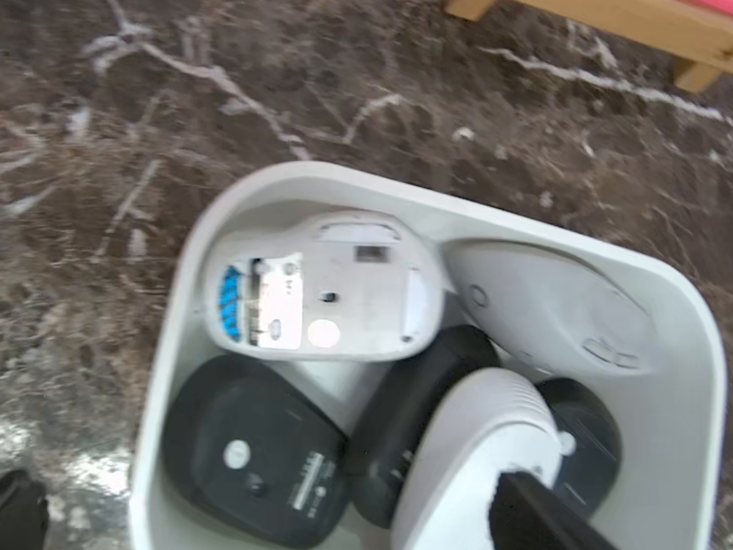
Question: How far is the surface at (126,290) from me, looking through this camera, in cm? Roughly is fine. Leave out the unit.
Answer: 21

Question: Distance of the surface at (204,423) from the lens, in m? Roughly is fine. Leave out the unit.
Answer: 0.19

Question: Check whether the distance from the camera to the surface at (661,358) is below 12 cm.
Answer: no

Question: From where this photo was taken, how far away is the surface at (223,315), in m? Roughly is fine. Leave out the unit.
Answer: 0.20

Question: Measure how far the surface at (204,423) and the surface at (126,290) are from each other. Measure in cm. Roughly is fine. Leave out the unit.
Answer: 7

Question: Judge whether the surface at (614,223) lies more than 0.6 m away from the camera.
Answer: no

